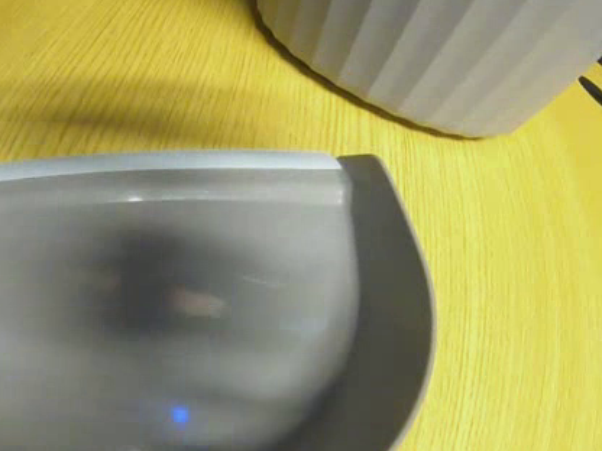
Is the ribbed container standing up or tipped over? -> Standing upright
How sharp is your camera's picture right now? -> Rather soft and blurry
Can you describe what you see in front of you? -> A smooth grey object with a rounded side and a pale front edge, which looks like a dustpan, fills the lower left of my view. Behind it, at the top right, is part of a whitish container with ribbed sides. Both are on a yellow surface with a wood-like grain.
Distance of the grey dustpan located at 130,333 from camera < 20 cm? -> yes
